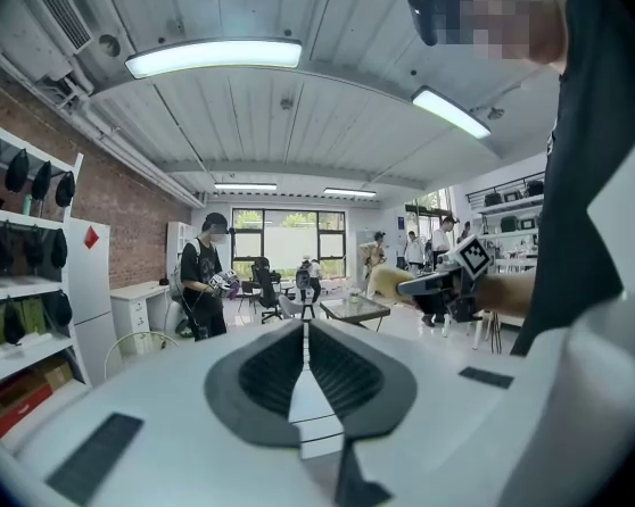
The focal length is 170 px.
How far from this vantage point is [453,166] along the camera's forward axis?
107.69 inches

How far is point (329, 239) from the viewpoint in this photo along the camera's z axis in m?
4.90

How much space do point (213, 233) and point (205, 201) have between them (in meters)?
3.55

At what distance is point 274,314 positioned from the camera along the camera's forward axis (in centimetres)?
297.9

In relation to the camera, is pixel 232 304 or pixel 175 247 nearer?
pixel 175 247

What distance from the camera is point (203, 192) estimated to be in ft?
12.59

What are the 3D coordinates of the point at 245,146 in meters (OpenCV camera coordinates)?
(-1.084, -1.626, 2.169)

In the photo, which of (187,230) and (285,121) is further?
(187,230)

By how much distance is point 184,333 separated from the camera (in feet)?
6.62

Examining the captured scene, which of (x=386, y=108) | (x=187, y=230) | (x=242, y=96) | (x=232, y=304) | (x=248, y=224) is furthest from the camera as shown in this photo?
(x=248, y=224)

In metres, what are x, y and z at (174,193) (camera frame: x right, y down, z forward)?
(-2.965, -1.197, 2.756)

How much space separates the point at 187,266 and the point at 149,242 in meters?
2.25

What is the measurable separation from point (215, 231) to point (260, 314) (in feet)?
8.01

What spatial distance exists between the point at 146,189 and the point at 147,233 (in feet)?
2.53

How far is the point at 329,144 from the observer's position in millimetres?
2319

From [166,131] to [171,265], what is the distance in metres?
2.51

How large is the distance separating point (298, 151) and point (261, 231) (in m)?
2.61

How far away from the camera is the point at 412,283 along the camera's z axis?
31.3cm

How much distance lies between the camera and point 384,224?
16.787 ft

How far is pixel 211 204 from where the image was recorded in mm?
4060

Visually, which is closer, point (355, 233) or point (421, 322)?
point (421, 322)

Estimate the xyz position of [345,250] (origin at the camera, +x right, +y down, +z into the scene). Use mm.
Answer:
(816, -78, 5015)

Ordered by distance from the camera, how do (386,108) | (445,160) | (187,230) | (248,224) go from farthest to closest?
(248,224)
(187,230)
(445,160)
(386,108)
